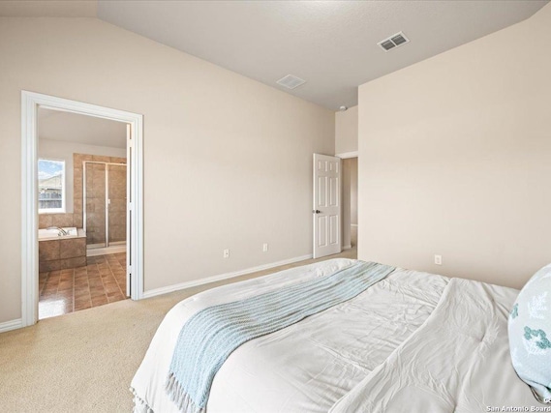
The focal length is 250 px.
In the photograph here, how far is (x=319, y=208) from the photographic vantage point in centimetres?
482

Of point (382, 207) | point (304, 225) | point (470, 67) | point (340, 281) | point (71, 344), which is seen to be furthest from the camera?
point (304, 225)

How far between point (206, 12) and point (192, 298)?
264cm

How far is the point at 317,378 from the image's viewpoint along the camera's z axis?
30.8 inches

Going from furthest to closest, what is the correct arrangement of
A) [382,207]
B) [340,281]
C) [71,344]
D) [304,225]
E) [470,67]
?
[304,225] > [382,207] > [470,67] > [71,344] > [340,281]

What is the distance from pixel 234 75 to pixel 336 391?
3920 mm

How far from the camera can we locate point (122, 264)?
4.62m

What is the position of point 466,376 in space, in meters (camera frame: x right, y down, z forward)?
(0.60, 0.53, 0.76)

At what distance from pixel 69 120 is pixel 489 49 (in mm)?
6287

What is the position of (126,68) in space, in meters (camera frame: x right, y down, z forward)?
(-1.63, -1.52, 2.89)

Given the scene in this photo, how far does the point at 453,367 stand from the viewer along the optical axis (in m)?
0.81

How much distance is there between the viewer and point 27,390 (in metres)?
1.63

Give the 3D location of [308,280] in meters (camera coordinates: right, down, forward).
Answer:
(0.22, 0.48, 1.63)

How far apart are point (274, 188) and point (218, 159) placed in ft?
3.51

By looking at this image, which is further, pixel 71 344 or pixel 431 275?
pixel 71 344

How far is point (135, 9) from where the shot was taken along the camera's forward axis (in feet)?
8.30

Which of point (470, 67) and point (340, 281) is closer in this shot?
point (340, 281)

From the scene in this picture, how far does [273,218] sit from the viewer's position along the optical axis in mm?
4218

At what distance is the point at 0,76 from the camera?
230cm

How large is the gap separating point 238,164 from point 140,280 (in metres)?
1.94

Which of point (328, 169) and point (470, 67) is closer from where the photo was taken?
point (470, 67)

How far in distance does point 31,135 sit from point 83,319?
1.76 meters

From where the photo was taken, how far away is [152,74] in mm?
3047
